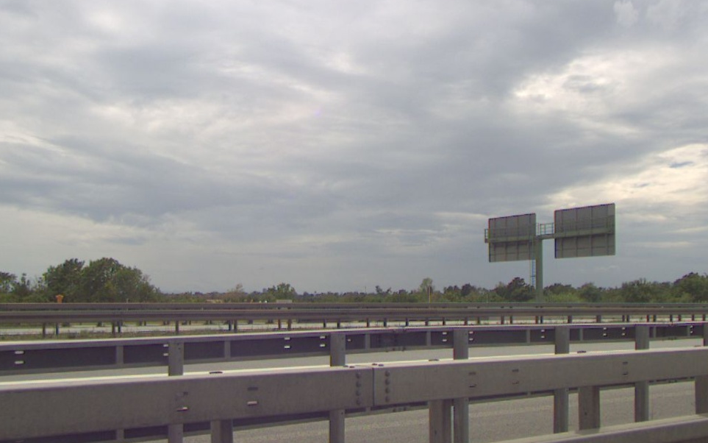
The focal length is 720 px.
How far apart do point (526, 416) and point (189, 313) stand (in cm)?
1438

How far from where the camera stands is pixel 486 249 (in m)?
75.8

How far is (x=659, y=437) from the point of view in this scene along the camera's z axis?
4563 millimetres

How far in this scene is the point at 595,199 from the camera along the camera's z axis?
66.4 meters

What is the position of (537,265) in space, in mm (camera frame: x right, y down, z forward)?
(16763, 4045, 70083)

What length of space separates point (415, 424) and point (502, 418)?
1.18 m

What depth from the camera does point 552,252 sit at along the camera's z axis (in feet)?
228

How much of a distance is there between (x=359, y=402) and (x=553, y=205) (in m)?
68.7

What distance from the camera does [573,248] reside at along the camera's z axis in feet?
222

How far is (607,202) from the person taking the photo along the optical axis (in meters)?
65.6

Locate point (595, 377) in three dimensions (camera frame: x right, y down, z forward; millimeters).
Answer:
(1450, 920, 4559)

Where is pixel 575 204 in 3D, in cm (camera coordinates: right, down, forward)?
(1946, -123, 6810)

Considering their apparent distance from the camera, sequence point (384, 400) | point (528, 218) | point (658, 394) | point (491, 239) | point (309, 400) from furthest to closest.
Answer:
point (491, 239) > point (528, 218) > point (658, 394) > point (384, 400) > point (309, 400)

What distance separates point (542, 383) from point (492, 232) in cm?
7116

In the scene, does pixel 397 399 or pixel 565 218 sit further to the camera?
pixel 565 218

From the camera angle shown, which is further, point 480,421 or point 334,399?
point 480,421

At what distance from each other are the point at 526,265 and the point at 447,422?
63159 millimetres

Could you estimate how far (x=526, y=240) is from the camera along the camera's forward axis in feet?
237

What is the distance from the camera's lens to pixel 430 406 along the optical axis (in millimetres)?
3930

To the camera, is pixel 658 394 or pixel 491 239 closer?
pixel 658 394

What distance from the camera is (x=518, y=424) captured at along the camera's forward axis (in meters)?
8.26

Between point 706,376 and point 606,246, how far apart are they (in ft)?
205

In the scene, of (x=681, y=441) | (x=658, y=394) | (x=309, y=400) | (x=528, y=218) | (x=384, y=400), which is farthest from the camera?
(x=528, y=218)
